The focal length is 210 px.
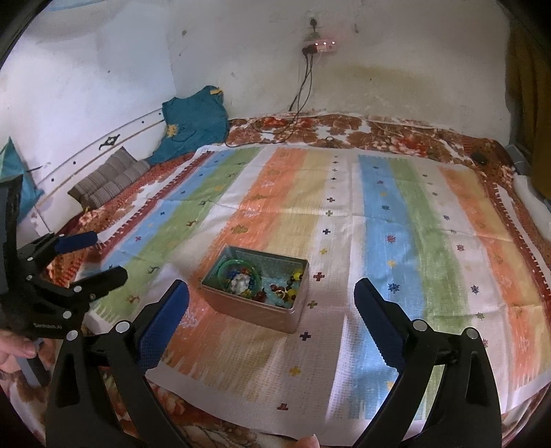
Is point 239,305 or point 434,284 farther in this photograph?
point 434,284

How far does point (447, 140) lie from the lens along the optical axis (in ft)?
2.30

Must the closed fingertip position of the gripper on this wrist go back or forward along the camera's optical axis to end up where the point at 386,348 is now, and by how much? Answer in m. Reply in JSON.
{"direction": "back", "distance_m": 0.058}

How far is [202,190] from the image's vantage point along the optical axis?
0.63 m

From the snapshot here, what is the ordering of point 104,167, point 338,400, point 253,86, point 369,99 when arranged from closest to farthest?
point 338,400, point 104,167, point 369,99, point 253,86

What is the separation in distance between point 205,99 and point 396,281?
1.31 m

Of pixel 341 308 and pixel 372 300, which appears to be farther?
pixel 341 308

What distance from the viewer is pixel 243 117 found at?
113.6 centimetres

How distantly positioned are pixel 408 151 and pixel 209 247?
2.750 ft

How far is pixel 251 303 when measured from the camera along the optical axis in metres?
0.26

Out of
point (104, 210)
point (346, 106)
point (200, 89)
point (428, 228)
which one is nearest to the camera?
point (428, 228)

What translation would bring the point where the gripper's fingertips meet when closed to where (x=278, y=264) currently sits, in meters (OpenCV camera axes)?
(0.004, 0.025, 0.205)

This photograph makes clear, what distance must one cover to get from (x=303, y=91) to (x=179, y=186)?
0.79 metres

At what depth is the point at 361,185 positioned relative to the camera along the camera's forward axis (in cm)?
55.9

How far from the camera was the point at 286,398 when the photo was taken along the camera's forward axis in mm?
195

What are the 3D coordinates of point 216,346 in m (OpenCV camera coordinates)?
(-0.086, 0.177, 0.266)

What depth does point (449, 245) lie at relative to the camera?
1.162ft

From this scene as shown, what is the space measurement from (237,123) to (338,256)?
100.2 cm

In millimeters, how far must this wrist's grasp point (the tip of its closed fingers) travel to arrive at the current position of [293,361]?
183

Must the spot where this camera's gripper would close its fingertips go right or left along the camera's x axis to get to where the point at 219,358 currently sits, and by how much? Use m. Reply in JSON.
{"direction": "left", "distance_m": 0.080}

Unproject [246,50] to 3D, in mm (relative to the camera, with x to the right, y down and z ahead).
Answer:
(-160, -965, 866)

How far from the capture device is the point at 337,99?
917 millimetres

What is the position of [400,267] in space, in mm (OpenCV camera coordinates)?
(235, 79, 343)

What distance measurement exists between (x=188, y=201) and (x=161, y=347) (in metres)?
0.57

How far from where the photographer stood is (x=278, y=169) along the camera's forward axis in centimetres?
67.7

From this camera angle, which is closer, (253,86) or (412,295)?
(412,295)

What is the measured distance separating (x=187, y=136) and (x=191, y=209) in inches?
23.15
